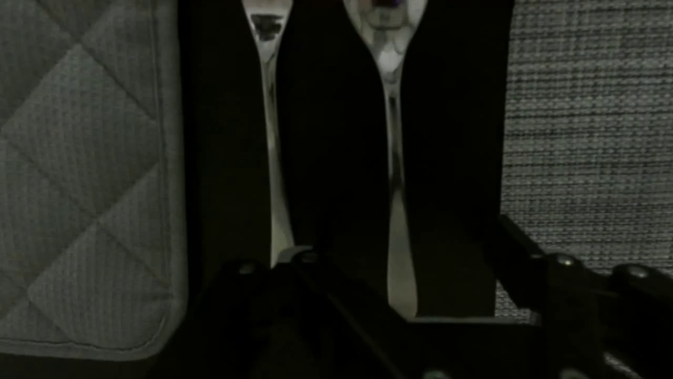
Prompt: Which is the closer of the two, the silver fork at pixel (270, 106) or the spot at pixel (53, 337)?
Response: the silver fork at pixel (270, 106)

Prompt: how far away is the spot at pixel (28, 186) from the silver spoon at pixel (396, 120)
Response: 6.4 inches

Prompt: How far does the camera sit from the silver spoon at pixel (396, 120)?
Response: 6.2 inches

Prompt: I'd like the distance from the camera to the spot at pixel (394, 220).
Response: 6.7 inches

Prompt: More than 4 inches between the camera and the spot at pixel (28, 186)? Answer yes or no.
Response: yes

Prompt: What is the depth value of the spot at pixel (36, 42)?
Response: 6.0 inches

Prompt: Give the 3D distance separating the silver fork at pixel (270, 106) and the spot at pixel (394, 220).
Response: 2.8 inches

